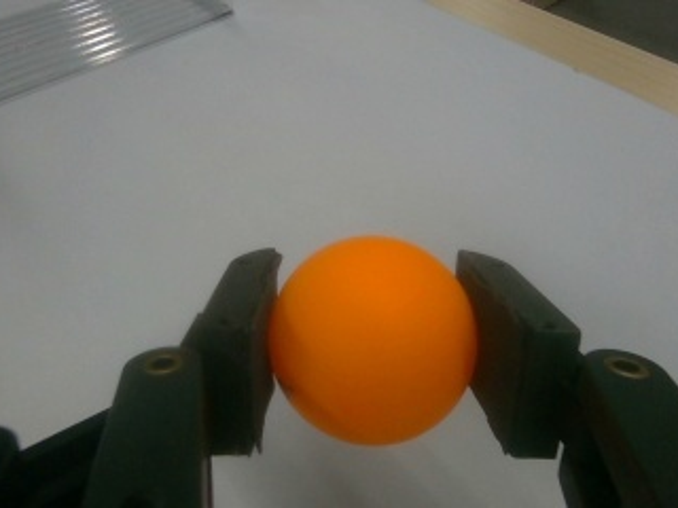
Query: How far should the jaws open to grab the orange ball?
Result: About 3.6 cm.
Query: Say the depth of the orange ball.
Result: About 7.1 cm.
